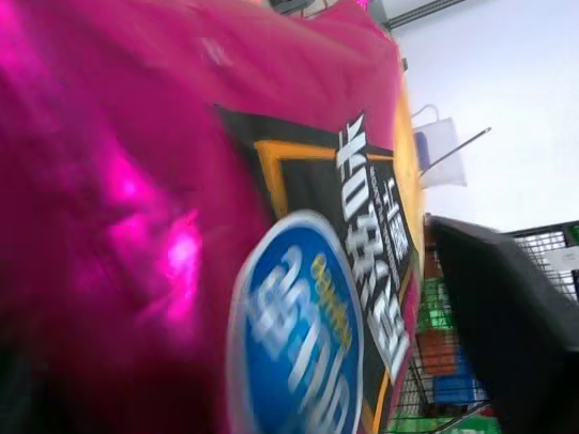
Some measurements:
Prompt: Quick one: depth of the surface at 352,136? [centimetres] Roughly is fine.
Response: 12cm

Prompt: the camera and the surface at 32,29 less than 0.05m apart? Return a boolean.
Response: False

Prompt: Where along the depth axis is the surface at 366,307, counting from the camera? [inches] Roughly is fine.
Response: 4in

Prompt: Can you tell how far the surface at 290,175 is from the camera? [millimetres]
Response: 90mm

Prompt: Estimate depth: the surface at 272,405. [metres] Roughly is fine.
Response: 0.08m

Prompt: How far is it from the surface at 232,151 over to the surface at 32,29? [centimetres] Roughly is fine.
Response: 4cm

